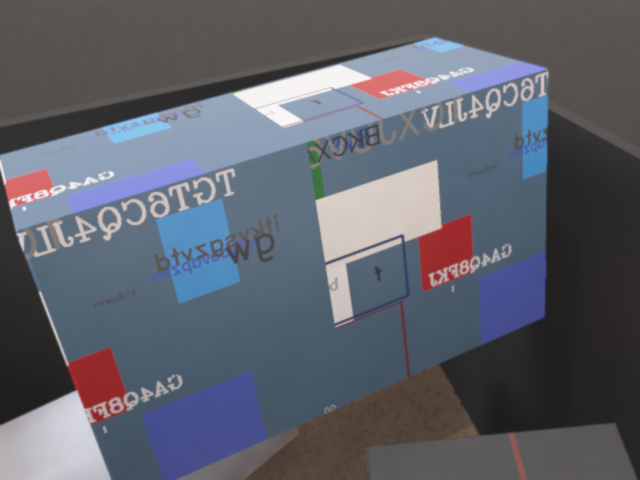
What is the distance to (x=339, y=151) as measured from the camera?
0.210 m

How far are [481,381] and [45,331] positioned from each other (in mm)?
240

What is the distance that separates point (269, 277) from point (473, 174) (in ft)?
0.245

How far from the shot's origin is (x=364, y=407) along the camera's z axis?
0.326 m

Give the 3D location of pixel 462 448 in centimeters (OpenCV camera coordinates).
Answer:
(4.5, 6.6, 23.1)

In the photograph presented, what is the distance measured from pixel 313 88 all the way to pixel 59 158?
0.281 ft

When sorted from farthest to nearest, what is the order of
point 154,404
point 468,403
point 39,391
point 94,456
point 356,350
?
1. point 468,403
2. point 39,391
3. point 94,456
4. point 356,350
5. point 154,404

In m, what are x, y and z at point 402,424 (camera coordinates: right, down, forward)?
(0.036, 0.080, 0.316)

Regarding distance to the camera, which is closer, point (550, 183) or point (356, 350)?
point (356, 350)

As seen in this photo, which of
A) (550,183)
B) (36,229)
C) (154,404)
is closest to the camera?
(36,229)

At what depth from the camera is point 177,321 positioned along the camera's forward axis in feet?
0.685

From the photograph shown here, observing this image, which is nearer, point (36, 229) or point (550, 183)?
point (36, 229)

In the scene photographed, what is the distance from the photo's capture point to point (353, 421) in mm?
321

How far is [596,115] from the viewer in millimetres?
2888

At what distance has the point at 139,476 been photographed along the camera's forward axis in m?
0.224

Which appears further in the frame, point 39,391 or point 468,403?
point 468,403

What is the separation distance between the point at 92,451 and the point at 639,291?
0.715ft

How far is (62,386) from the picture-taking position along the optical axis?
1.278 ft

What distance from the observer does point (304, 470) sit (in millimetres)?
308

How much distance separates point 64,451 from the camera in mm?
265

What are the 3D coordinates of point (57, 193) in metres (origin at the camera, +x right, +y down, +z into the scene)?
(-0.071, -0.013, 0.197)

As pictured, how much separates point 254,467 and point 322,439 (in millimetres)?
36

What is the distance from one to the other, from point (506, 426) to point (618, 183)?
0.180m
